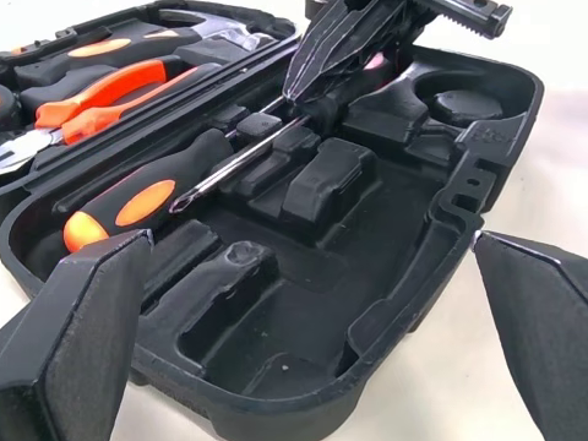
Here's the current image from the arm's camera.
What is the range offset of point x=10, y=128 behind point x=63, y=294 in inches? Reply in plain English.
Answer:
The offset in depth of point x=10, y=128 relative to point x=63, y=294 is 6.5 in.
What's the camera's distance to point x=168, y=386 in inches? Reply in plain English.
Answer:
Measured from the camera, point x=168, y=386 is 5.0 in away.
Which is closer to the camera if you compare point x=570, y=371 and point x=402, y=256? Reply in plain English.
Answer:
Comparing point x=570, y=371 with point x=402, y=256, the nearer to the camera is point x=570, y=371.
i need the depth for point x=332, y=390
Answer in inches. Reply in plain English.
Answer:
The range from the camera to point x=332, y=390 is 4.7 in.
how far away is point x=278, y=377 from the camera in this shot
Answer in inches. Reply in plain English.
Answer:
From the viewpoint of this photo, point x=278, y=377 is 5.4 in away.
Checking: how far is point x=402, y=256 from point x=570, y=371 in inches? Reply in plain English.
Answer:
The segment joining point x=402, y=256 and point x=570, y=371 has a length of 4.3 in.
